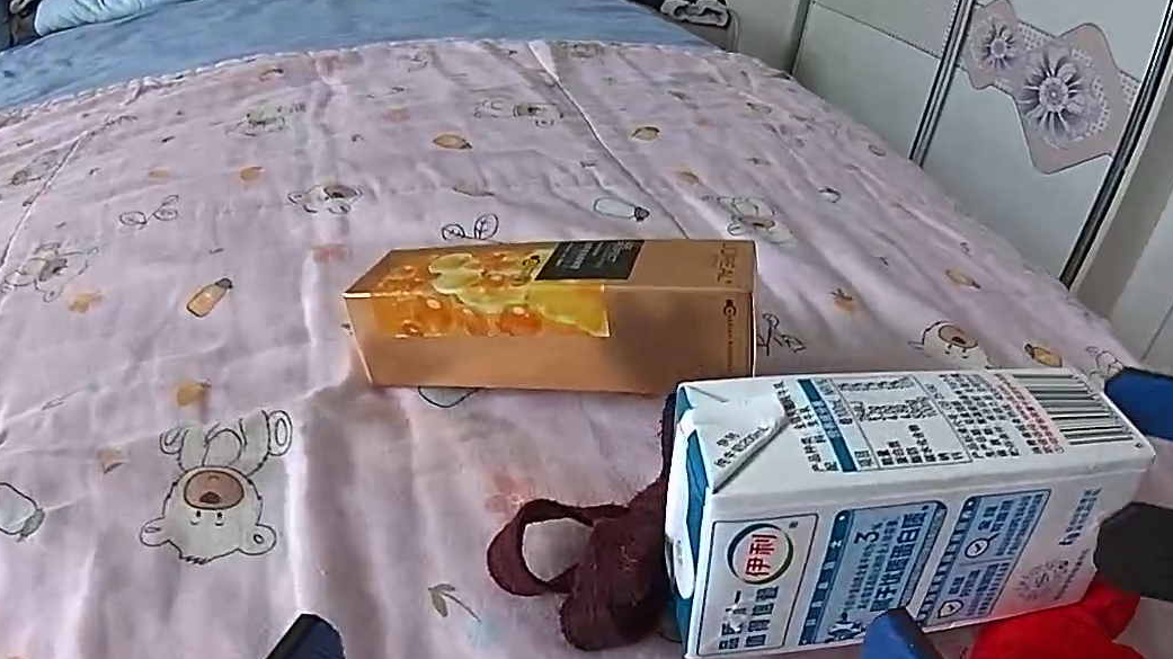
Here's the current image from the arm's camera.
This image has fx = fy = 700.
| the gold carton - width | 0.046m. |
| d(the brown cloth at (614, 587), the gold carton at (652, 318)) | 0.076m. |
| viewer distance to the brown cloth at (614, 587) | 0.154m. |
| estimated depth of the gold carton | 0.189m. |
